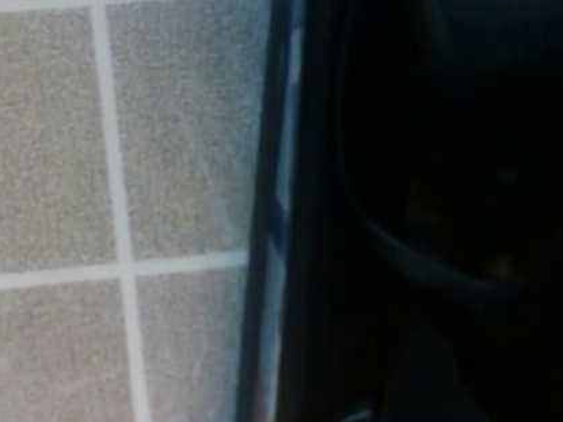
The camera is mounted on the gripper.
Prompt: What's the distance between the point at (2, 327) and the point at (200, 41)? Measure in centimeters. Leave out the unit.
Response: 7

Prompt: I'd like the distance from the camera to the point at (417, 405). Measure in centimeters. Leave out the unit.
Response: 9

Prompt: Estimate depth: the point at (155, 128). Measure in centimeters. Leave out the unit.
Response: 15

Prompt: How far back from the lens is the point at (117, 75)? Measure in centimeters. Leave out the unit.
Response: 14

